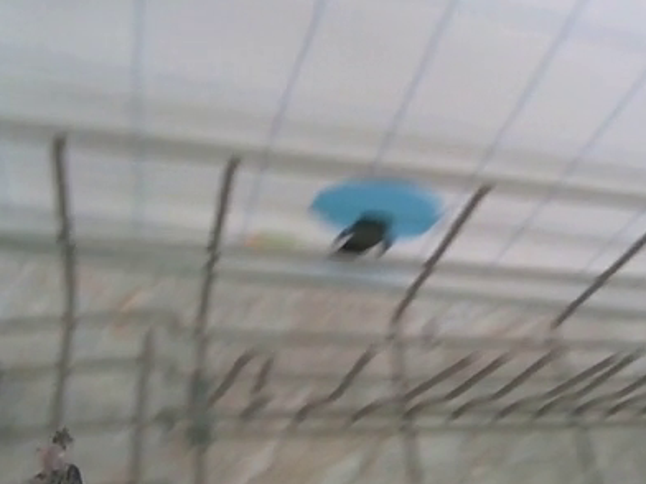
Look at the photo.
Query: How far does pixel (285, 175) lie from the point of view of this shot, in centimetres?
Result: 41cm
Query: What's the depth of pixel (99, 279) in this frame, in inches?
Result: 16in
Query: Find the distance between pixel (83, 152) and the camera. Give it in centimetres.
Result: 39cm
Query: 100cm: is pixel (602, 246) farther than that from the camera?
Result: no
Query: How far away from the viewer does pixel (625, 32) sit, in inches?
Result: 13in
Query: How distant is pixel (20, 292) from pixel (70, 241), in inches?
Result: 2in
